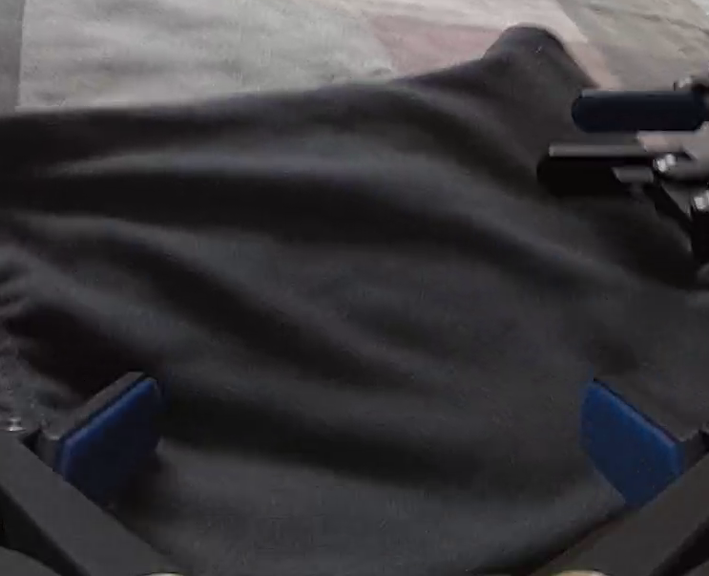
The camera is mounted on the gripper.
Q: is the camera less than 10 cm away from the spot at pixel (x=256, y=282)
A: no
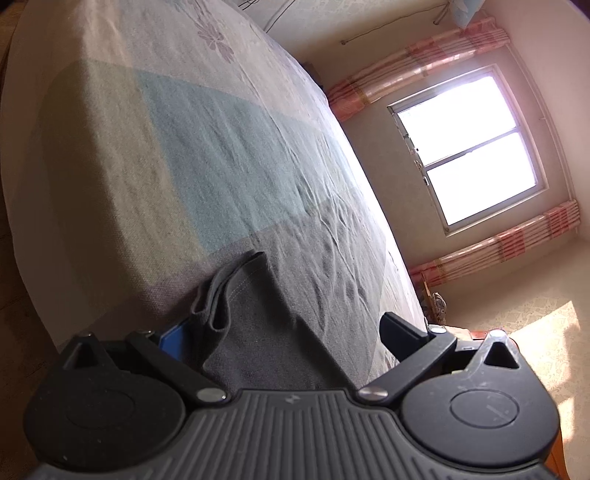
Q: is the camera less than 100 cm away from the spot at pixel (x=346, y=116)
A: no
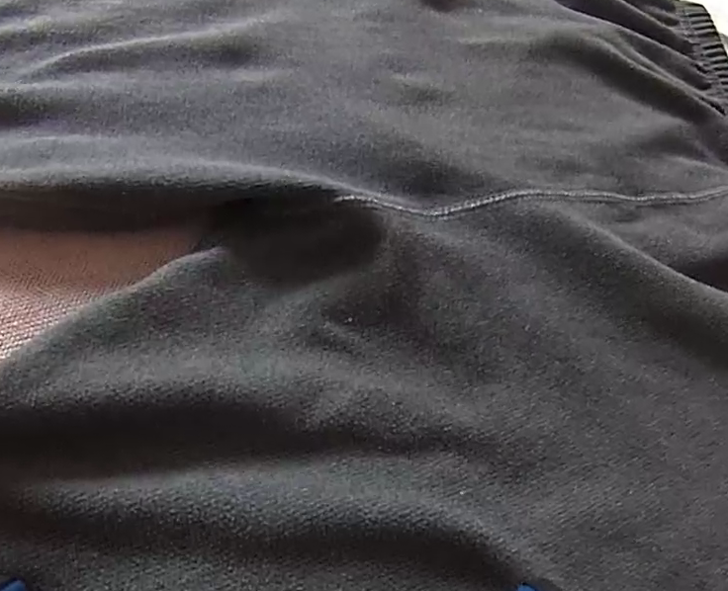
Q: is the camera less than 40 cm away from the spot at pixel (x=407, y=337)
A: yes
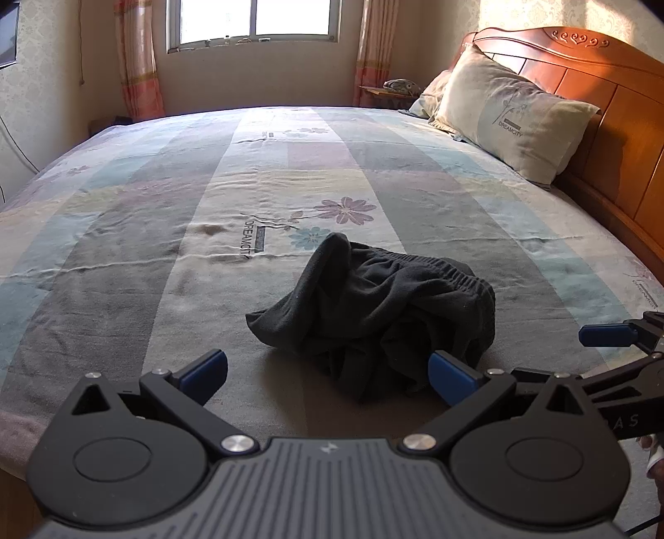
Q: is the camera less than 90 cm away from the spot at pixel (x=97, y=130)
A: no
